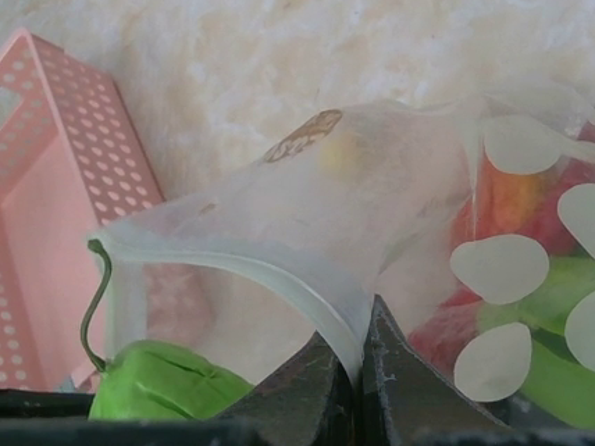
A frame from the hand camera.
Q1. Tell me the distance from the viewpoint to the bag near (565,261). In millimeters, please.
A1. 205 millimeters.

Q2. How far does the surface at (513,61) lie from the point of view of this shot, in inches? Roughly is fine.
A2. 13 inches.

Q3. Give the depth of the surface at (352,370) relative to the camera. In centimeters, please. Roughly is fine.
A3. 10 centimeters.

